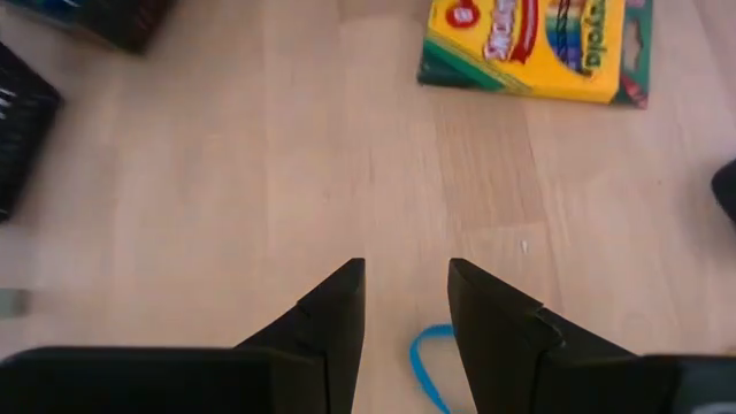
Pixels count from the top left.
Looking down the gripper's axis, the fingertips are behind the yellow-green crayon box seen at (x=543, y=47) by eleven centimetres.
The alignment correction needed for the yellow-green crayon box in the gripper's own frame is eight centimetres to the right and seven centimetres up.
